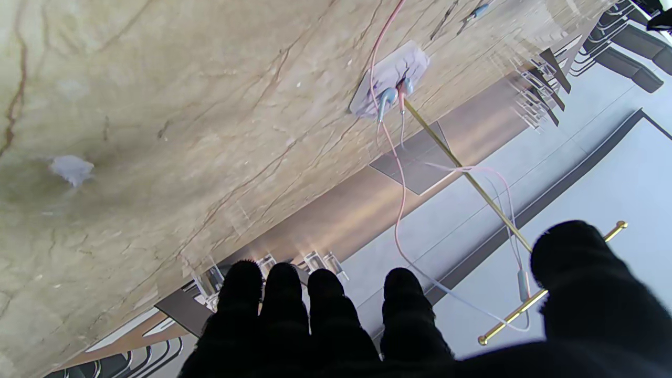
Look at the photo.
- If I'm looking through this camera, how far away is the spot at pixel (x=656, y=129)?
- I'd estimate 82.1 cm.
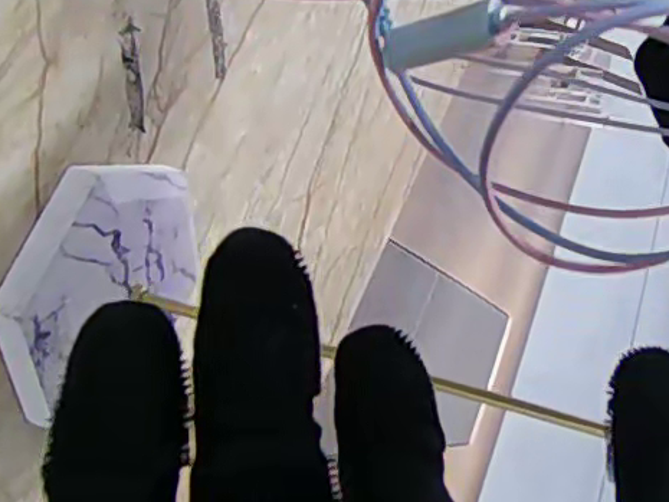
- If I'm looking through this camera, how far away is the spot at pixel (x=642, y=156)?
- I'd estimate 77.2 cm.
